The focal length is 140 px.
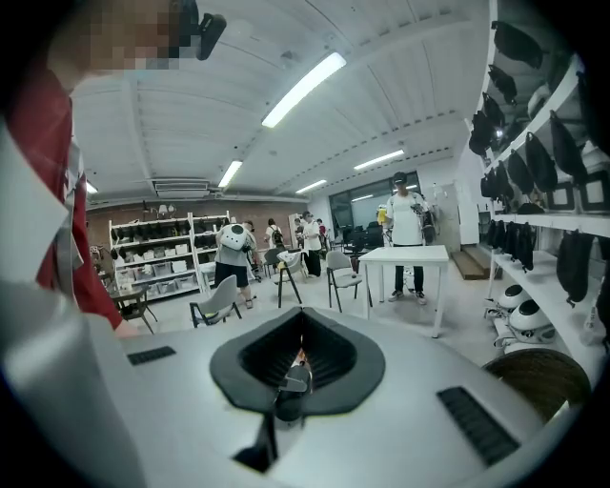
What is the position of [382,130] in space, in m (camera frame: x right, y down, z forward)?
(1.557, -2.149, 2.231)

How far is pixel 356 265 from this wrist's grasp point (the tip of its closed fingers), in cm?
196.5

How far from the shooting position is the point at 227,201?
417.3 centimetres

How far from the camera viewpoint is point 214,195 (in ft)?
12.251

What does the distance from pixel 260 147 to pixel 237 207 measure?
254.8cm

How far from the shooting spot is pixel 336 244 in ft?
17.200

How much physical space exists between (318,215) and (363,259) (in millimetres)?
4313

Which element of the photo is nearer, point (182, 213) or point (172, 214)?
point (172, 214)

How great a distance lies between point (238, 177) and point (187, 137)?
1.977 metres

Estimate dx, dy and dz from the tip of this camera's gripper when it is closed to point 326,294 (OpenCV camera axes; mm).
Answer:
(391, 906, 2231)

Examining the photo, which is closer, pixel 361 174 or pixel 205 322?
pixel 205 322

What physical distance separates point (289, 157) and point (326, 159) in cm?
98.4

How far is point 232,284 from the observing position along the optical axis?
1253 millimetres

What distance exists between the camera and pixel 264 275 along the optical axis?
4.101 m

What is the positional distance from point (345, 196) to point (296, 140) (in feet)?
10.079

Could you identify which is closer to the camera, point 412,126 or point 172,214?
point 412,126

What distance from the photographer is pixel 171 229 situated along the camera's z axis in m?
2.786

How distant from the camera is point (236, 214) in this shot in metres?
4.358

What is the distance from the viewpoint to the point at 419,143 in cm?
257.3

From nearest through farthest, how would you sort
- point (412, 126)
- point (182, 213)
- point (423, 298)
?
point (423, 298) → point (412, 126) → point (182, 213)

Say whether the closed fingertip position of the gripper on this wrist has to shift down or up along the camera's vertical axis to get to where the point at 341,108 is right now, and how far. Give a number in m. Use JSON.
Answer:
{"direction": "up", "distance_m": 2.048}

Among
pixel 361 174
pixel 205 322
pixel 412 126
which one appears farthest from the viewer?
pixel 361 174

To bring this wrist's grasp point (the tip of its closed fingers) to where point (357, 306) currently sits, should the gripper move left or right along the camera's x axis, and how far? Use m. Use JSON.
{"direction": "right", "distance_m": 0.746}

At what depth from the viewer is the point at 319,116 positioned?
1.897m

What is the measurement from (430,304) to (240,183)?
5069 mm

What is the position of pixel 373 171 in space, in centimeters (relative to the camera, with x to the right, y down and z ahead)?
(233.4, -228.2, 431.6)

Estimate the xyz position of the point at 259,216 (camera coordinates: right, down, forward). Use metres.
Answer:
(-1.540, -0.765, 4.867)
